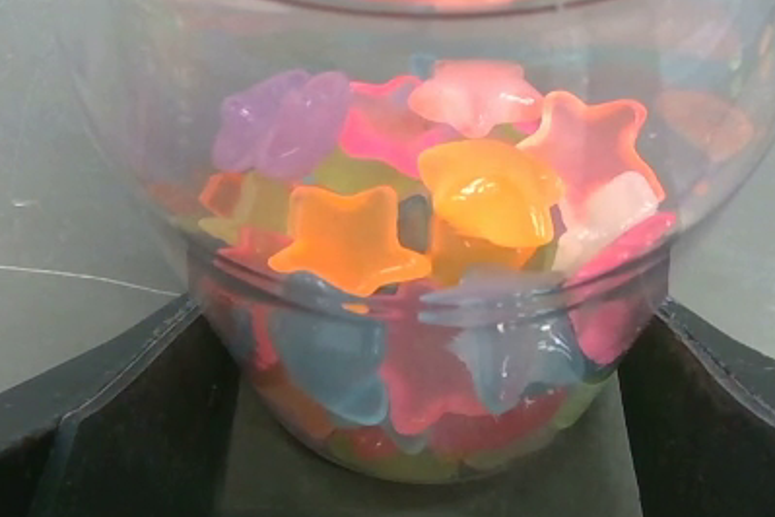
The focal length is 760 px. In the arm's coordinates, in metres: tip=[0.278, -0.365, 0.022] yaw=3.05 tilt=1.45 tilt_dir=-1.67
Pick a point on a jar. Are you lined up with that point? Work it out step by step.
Jar: at (504, 65)
Spot straight below the gripper: (425, 313)
Gap right in the image ≈ 0.019 m
Gap up in the image ≈ 0.065 m
Image right, in the arm's axes = (cos(yaw), sin(yaw)) = (cos(3.05), sin(3.05)) = (-0.996, 0.091)
Image up, in the arm's axes = (-sin(yaw), cos(yaw)) = (-0.091, -0.996)
Move = gap right · image right + gap up · image up = 0.019 · (-0.996, 0.091) + 0.065 · (-0.091, -0.996) = (-0.025, -0.063) m
Target = tip + move = (0.278, -0.365) + (-0.025, -0.063) = (0.253, -0.428) m
Length of the move = √((-0.025)² + (-0.063)²) = 0.068 m
Lined up (within 0.02 m)? 0.068 ≥ 0.02, so no
